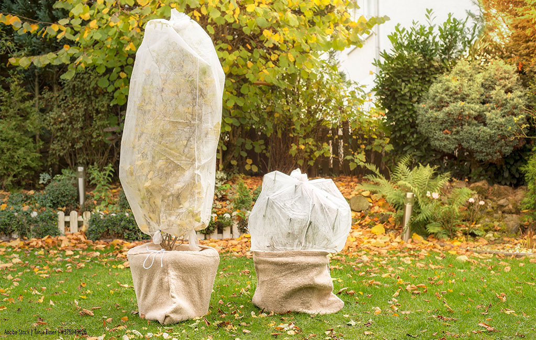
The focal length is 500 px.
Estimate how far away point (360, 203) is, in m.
8.094
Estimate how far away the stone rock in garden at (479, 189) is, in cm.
782.8
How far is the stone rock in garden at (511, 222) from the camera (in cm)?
708.2
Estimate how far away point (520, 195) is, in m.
7.727
